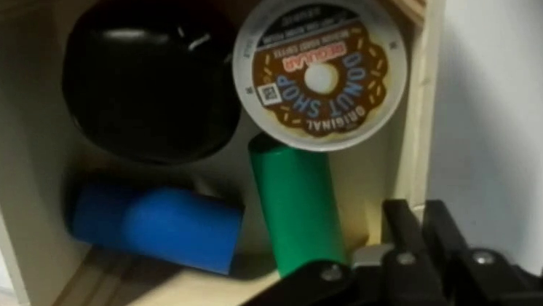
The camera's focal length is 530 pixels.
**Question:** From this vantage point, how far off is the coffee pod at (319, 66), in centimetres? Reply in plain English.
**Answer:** In this image, the depth of the coffee pod at (319, 66) is roughly 15.2 cm.

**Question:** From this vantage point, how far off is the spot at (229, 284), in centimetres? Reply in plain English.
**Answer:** In this image, the depth of the spot at (229, 284) is roughly 21.7 cm.

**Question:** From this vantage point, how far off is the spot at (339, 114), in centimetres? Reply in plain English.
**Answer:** In this image, the depth of the spot at (339, 114) is roughly 15.7 cm.

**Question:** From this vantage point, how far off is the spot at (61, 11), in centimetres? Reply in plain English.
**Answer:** In this image, the depth of the spot at (61, 11) is roughly 19.8 cm.

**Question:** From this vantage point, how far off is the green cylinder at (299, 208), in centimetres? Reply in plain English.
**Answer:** In this image, the depth of the green cylinder at (299, 208) is roughly 19.5 cm.

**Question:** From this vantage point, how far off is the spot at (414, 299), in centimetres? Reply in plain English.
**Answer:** In this image, the depth of the spot at (414, 299) is roughly 10.0 cm.

